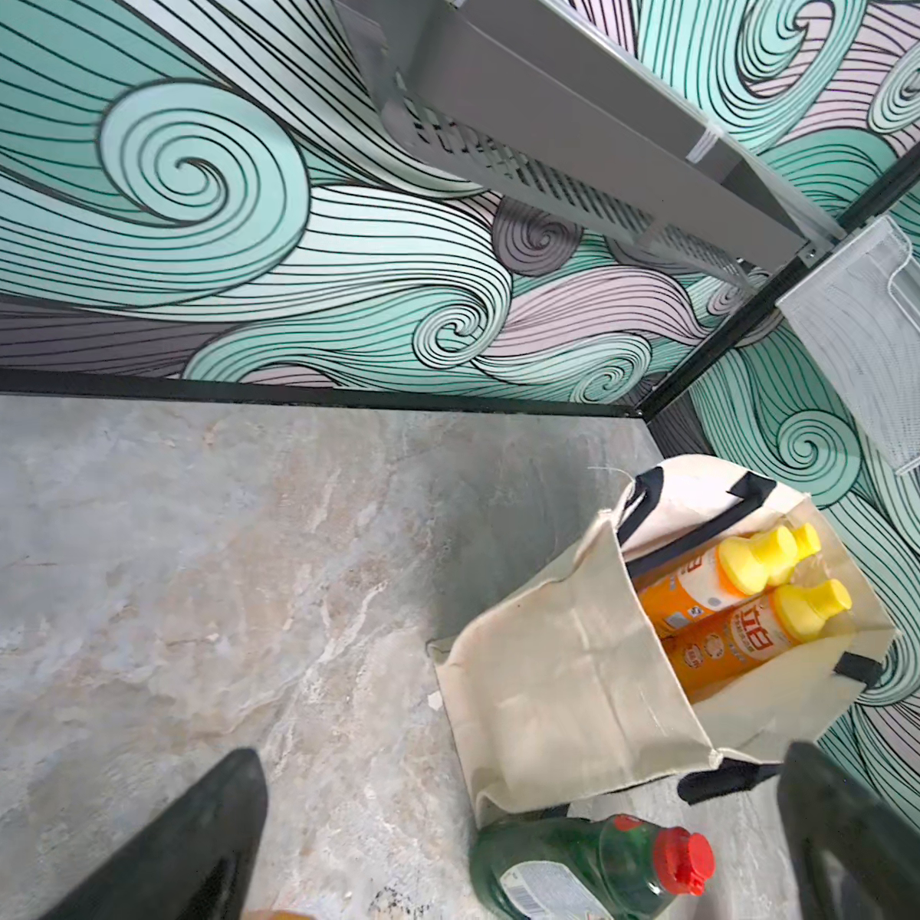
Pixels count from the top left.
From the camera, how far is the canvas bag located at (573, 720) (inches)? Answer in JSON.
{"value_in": 13.7}

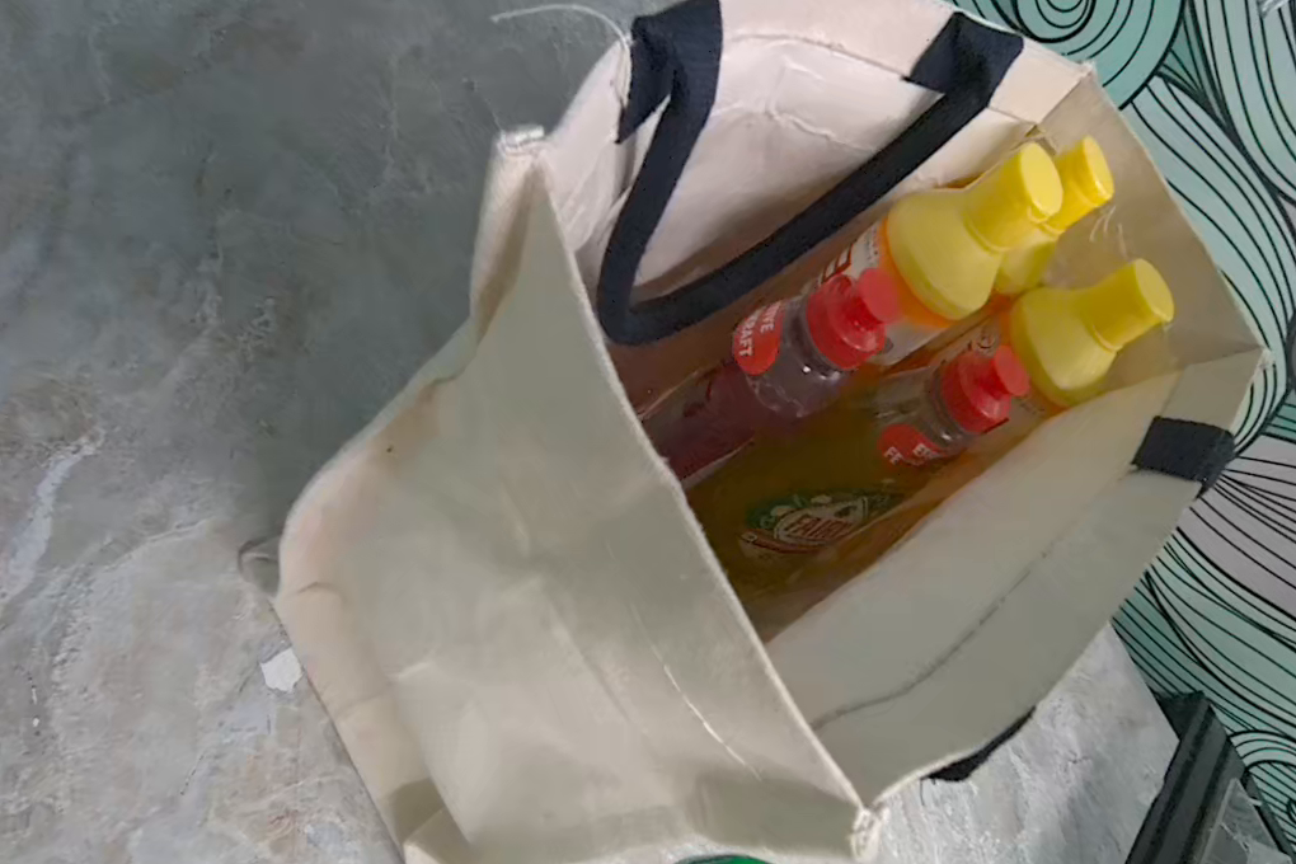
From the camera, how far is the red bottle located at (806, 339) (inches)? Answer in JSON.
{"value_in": 12.4}

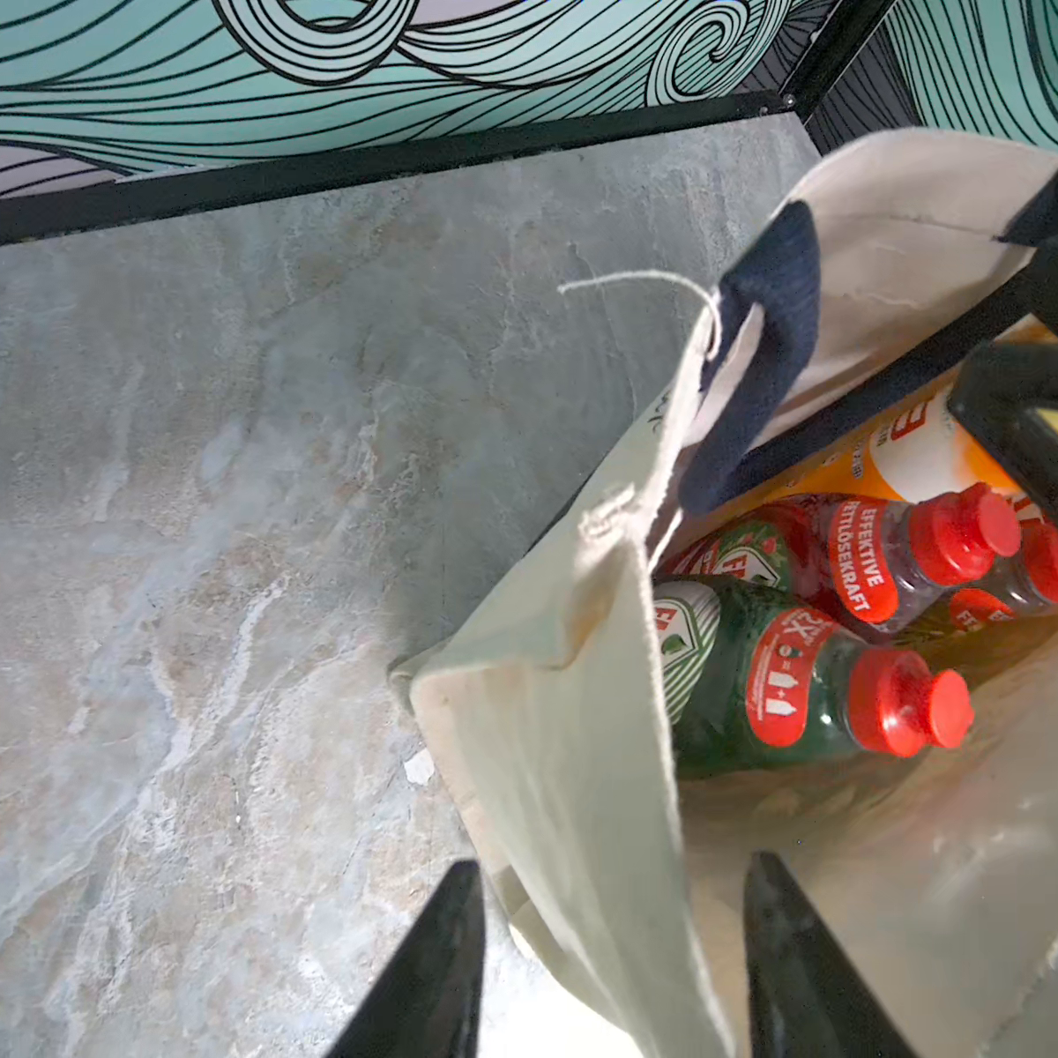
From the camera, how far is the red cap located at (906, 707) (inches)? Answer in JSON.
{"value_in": 7.2}

